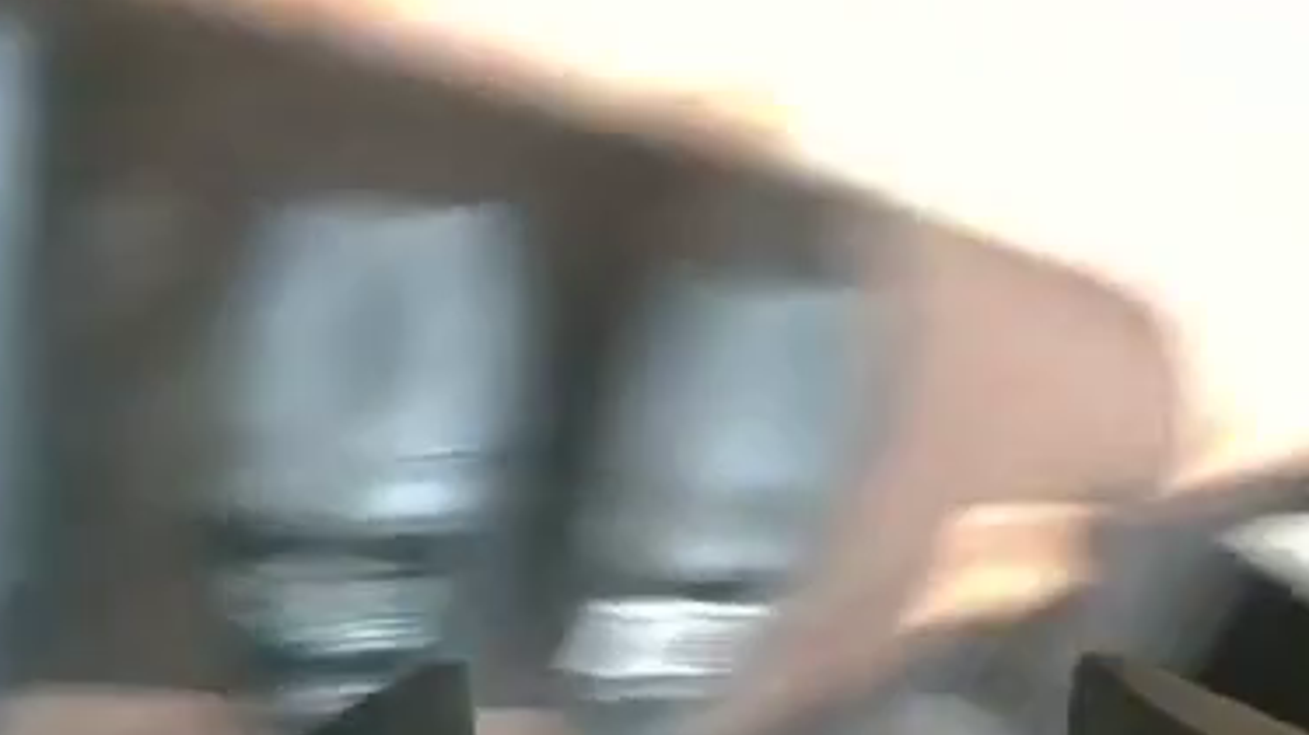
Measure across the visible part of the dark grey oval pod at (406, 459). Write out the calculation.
True span ≈ 5.1 cm
Edges: (213, 451), (514, 465)
Span in pixels = √((514 - 213)² + (465 - 451)²) = 301 px
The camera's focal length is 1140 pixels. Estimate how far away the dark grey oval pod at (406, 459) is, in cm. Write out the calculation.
Distance from the camera = focal length × true span / span in pixels = 1140 × 5.1 / 301 = 19.3 cm
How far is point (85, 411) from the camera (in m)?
0.176
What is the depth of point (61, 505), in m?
0.182
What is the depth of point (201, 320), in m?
0.176
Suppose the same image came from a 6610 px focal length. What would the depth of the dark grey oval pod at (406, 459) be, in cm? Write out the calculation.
Distance from the camera = focal length × true span / span in pixels = 6610 × 5.1 / 301 = 112.0 cm
